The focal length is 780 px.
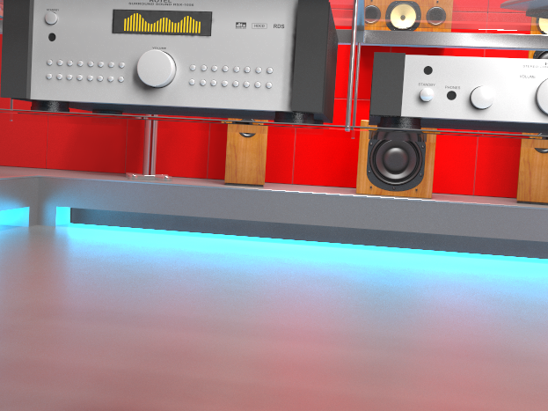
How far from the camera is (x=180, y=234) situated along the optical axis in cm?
384

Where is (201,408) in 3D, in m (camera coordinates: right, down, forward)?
(-0.12, 0.35, 1.32)

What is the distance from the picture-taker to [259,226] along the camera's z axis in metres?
3.93

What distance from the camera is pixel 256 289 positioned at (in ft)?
8.10

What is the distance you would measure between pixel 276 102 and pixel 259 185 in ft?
9.78

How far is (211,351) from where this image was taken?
1695 millimetres

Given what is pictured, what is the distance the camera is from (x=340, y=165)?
4.45m

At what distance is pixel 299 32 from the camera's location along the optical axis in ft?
3.20

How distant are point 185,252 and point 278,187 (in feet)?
3.00

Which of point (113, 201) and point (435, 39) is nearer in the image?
point (435, 39)

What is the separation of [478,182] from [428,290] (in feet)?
6.08

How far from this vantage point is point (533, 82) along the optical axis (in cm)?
96

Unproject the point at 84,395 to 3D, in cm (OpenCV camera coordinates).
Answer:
(-33, 33, 134)

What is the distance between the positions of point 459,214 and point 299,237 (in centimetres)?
78

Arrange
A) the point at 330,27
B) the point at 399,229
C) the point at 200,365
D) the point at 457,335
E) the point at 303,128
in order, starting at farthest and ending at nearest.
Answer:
the point at 399,229 → the point at 457,335 → the point at 200,365 → the point at 330,27 → the point at 303,128

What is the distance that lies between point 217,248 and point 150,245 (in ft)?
0.96

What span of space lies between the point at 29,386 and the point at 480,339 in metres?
1.14

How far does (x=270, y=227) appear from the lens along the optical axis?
3.92 metres

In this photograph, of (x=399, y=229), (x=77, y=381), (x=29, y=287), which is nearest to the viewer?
(x=77, y=381)

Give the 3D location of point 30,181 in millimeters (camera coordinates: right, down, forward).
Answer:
(-1190, -116, 3740)

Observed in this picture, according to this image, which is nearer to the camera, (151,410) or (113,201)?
(151,410)

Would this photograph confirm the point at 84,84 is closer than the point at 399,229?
Yes

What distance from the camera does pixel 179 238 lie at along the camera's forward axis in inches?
144
